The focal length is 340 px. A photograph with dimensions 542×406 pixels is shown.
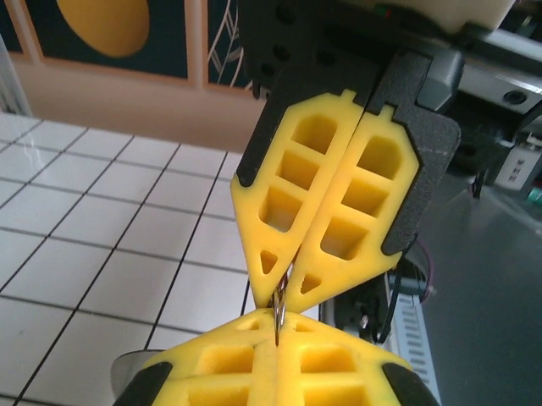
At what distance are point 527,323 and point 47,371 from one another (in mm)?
604

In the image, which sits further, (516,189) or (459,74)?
(516,189)

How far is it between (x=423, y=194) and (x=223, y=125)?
2.227ft

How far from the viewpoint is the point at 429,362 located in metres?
0.405

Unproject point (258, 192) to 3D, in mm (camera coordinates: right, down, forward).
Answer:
(-3, -3, 94)

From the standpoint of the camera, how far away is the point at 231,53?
0.638m

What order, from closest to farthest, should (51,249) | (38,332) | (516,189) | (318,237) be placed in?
(318,237) < (38,332) < (51,249) < (516,189)

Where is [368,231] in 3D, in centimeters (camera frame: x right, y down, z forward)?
(2.7, 0.7, 9.1)

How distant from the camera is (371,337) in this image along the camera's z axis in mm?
417

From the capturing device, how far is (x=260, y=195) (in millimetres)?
94

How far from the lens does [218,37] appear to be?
2.043ft

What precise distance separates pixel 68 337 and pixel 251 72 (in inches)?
15.35

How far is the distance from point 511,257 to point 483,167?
0.547m

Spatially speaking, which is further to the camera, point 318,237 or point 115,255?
point 115,255

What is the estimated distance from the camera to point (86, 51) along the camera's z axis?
2.203 ft

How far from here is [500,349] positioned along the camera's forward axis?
0.427 metres

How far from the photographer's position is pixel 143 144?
0.685 meters

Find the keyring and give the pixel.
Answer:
(279, 315)
